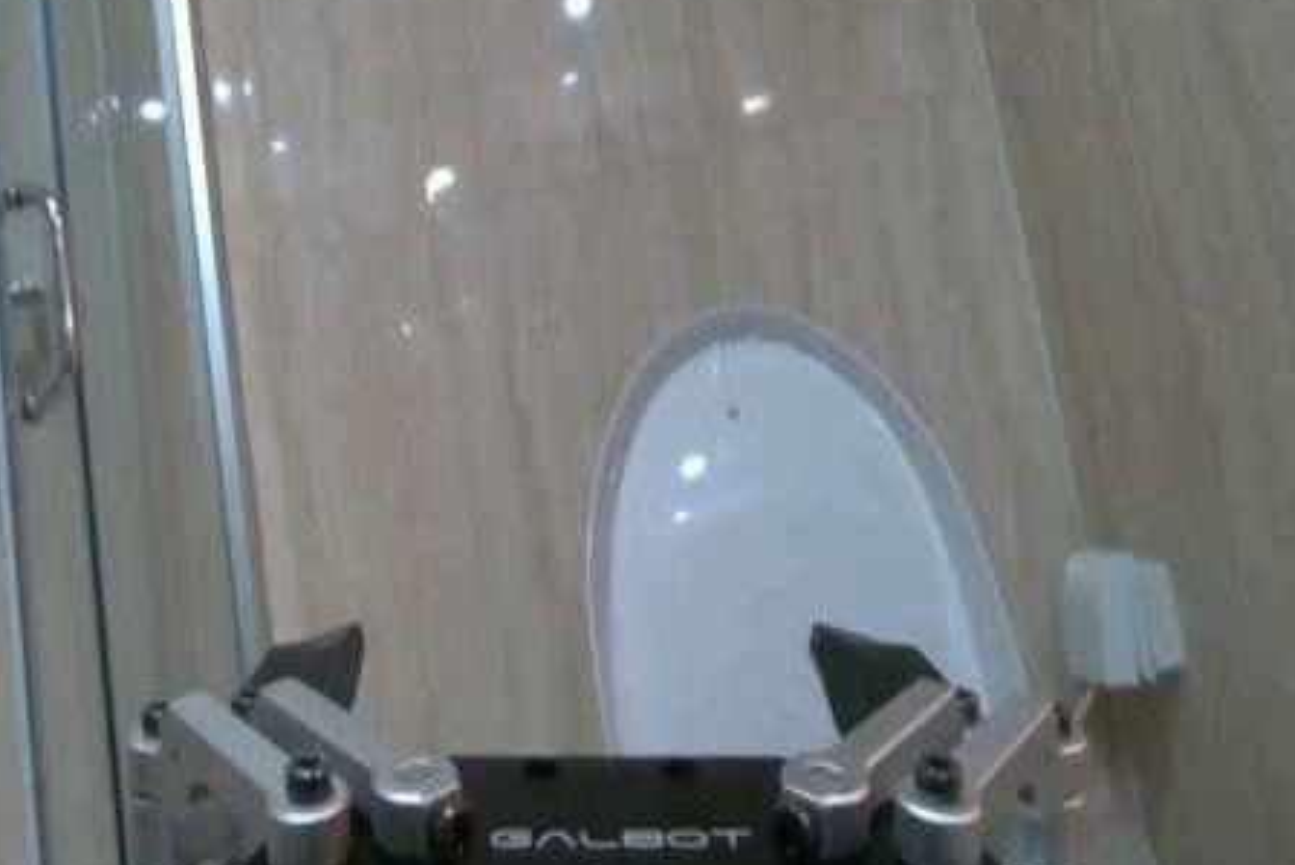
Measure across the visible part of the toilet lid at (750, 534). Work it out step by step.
True size ≈ 37.0 cm
Edge pixels: (590, 575), (954, 483)
Apparent size = √((954 - 590)² + (575 - 483)²) = 375 px
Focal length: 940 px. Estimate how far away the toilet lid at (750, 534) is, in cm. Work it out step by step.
Depth = focal length × true size / apparent size = 940 × 37.0 / 375 = 92.7 cm
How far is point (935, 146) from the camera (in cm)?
129.1
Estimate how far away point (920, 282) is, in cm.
126.6
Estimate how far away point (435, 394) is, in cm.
123.4
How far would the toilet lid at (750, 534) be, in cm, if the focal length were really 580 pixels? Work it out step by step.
Depth = focal length × true size / apparent size = 580 × 37.0 / 375 = 57.2 cm
